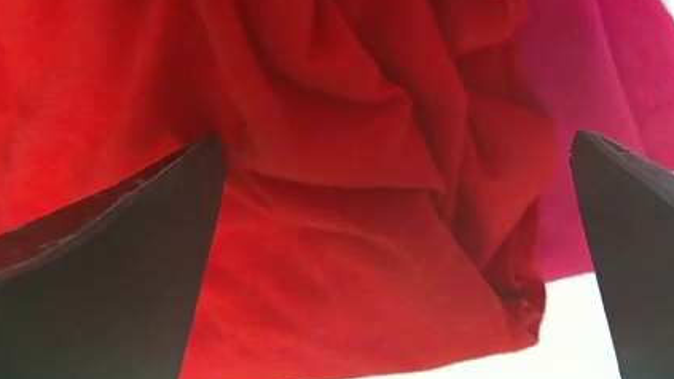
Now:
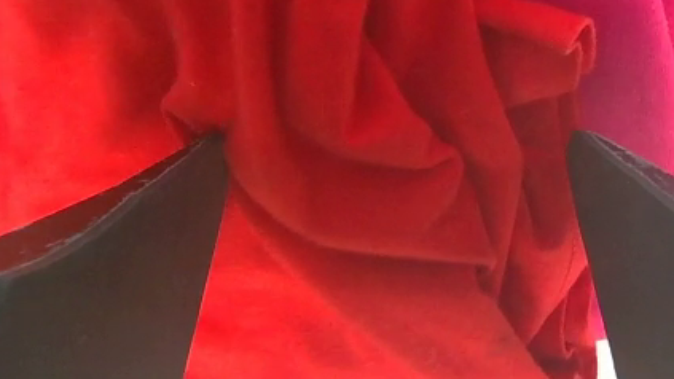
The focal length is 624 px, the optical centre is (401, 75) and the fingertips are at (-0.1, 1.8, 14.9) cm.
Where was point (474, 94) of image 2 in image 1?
[419, 38]
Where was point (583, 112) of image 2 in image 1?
[523, 60]
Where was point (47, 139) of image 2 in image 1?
[45, 92]
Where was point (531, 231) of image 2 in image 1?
[476, 163]
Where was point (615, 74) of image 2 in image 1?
[550, 28]
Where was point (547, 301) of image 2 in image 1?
[495, 230]
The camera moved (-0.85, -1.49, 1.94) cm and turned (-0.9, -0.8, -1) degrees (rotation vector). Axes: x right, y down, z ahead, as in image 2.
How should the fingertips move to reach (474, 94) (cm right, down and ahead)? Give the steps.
Match in image 1: (419, 38)
Lens distortion: small
With the camera's turn undone = (419, 38) rotated by (0.9, 0.8, 1) degrees = (428, 29)
Shift in y = 29 - 94 = -65 px
Pixels from centre = 29 - 75 = -46 px
Depth = (focal length * move down - pixels from centre * move ahead) / shift = (624 * (-1.49) - (-46) * 1.94) / (-65) = (-929.76 - (-89.24)) / (-65) = -840.52 / (-65) = 12.9 cm
Right of the camera = (x - centre x) * depth / focal length = (474 - 401) * 12.9 / 624 = 1.5 cm
Down from the camera = (y - centre y) * depth / focal length = (94 - 75) * 12.9 / 624 = 0.4 cm
From the fingertips = (right, down, depth) - fingertips = (1.5, 0.4, 12.9) - (-0.1, 1.8, 14.9) = (1.6, -1.4, -2.0) cm
Would the fingertips close on that exact spot? no
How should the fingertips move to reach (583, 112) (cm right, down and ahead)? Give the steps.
Match in image 1: (523, 60)
Lens distortion: small
With the camera's turn undone = (523, 60) rotated by (0.9, 0.8, 1) degrees = (532, 52)
Shift in y = 52 - 112 = -60 px
Pixels from centre = 52 - 75 = -23 px
Depth = (focal length * move down - pixels from centre * move ahead) / shift = (624 * (-1.49) - (-23) * 1.94) / (-60) = (-929.76 - (-44.62)) / (-60) = -885.14 / (-60) = 14.8 cm
Right of the camera = (x - centre x) * depth / focal length = (583 - 401) * 14.8 / 624 = 4.3 cm
Down from the camera = (y - centre y) * depth / focal length = (112 - 75) * 14.8 / 624 = 0.9 cm
From the fingertips = (right, down, depth) - fingertips = (4.3, 0.9, 14.8) - (-0.1, 1.8, 14.9) = (4.4, -0.9, -0.1) cm
Would the fingertips close on that exact spot? maybe
